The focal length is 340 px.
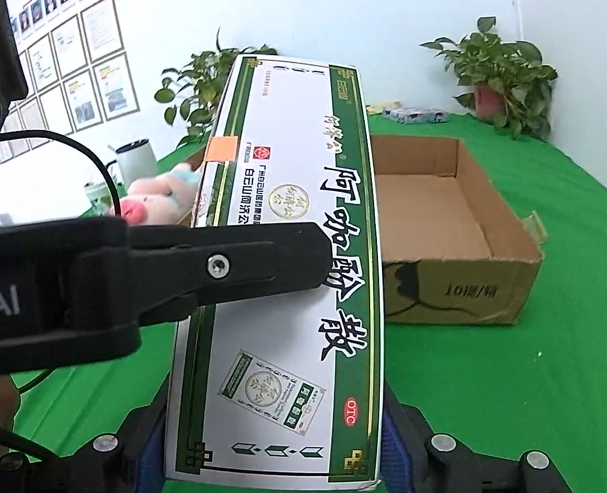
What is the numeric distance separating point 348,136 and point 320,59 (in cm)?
124.2

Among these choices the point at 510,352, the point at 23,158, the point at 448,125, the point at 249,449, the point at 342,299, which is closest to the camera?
the point at 249,449

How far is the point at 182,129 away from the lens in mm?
1442

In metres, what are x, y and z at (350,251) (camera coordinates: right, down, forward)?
(0.016, 0.002, 0.114)

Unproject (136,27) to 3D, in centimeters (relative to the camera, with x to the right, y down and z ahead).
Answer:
(-71.5, -102.6, 118.7)

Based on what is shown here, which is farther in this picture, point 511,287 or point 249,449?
point 511,287

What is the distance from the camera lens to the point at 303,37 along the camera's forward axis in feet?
3.737

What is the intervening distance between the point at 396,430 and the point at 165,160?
1.001 m

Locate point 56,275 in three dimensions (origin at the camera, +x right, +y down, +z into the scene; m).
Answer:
(-0.034, 0.003, 0.038)

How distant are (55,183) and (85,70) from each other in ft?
2.669

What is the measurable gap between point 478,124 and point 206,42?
1084 millimetres

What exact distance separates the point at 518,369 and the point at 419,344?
0.312 feet

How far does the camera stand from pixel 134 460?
0.063m

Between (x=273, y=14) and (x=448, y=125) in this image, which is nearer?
(x=448, y=125)

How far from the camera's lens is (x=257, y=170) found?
0.124 meters

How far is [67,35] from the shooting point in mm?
1217

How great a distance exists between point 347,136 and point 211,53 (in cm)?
126.1

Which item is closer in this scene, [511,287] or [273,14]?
[511,287]

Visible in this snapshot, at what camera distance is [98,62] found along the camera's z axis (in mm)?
1301

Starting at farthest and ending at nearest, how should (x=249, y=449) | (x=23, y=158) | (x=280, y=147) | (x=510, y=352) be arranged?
(x=23, y=158)
(x=510, y=352)
(x=280, y=147)
(x=249, y=449)

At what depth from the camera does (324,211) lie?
0.120m

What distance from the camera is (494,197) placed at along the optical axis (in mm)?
359

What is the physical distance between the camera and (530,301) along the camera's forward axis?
0.994 ft
